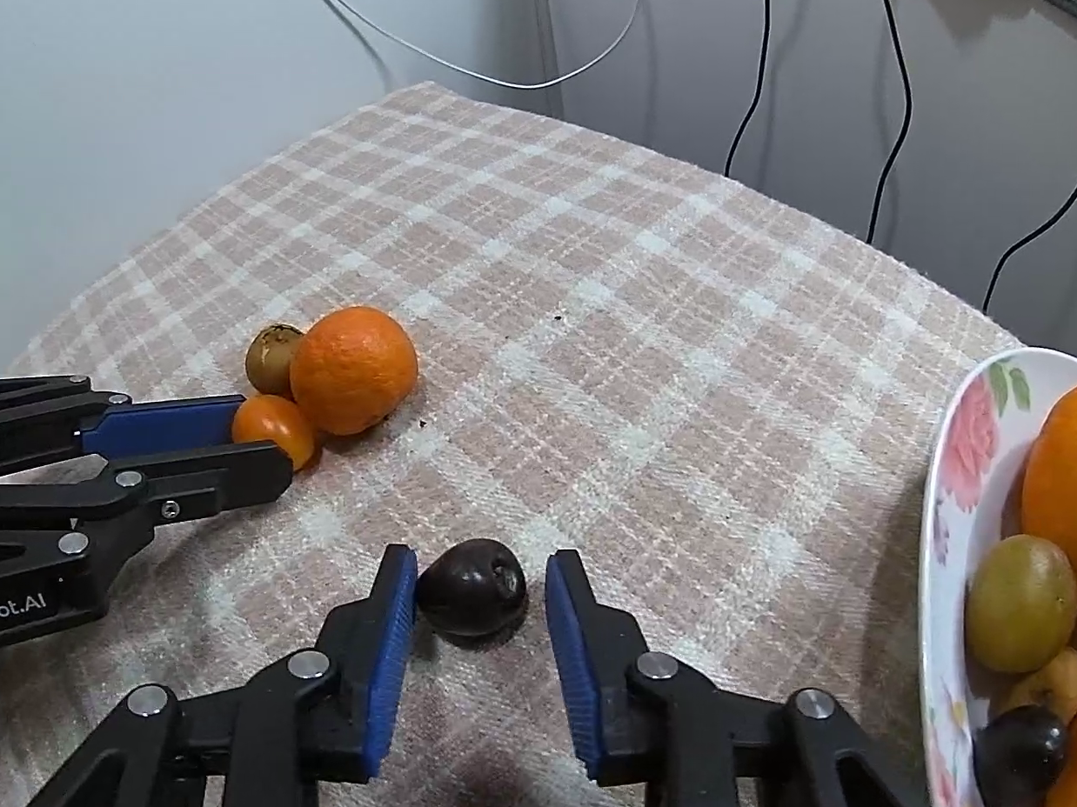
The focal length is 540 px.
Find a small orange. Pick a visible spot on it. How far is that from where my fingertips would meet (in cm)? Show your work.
Where the fingertips would meet: at (479, 577), depth ≈ 12.9 cm
Small orange: at (357, 363), depth ≈ 14.4 cm
Ahead = object depth - fingertip depth = 14.4 - 12.9 = 1.5 cm
Right of the fingertips ≈ -3.4 cm
Down from the fingertips ≈ -5.4 cm
Straight-line distance = √(ahead² + right² + down²) = √(1.5² + (-3.4)² + (-5.4)²) = 6.6 cm
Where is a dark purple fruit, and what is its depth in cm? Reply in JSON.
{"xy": [472, 595], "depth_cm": 11.2}
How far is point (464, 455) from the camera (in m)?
0.153
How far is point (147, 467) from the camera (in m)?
0.119
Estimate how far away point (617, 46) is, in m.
0.370
